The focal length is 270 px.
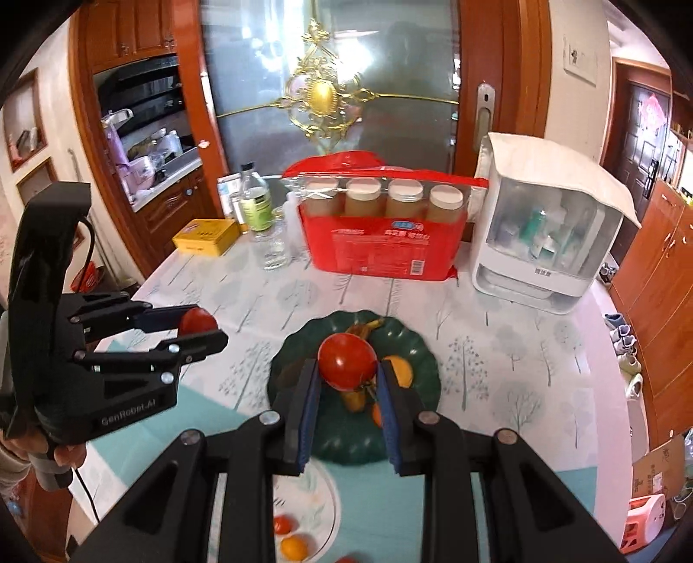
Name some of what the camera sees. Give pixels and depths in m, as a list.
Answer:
- small red tomato [347, 361]: 0.110 m

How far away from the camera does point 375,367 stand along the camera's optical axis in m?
0.12

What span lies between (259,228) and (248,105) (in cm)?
33.3

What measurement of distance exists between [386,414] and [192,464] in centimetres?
6.9

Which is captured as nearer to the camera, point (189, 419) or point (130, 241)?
point (189, 419)

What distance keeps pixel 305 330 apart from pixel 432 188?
30.5cm

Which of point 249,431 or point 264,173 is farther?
point 264,173

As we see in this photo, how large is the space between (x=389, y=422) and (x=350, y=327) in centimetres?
31.7

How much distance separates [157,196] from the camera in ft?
3.77

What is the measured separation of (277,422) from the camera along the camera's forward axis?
0.247 ft

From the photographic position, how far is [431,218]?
0.39 meters

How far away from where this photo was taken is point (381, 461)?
290 millimetres

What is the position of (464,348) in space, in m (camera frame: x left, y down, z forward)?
(-0.191, 0.082, 0.396)

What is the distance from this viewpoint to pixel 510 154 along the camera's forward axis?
0.931 feet

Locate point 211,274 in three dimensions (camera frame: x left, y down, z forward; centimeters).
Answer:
(32.1, -5.6, 56.6)

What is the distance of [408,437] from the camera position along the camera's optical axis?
7.2cm

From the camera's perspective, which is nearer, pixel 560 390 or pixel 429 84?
pixel 560 390

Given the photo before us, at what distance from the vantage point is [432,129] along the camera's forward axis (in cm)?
46.4
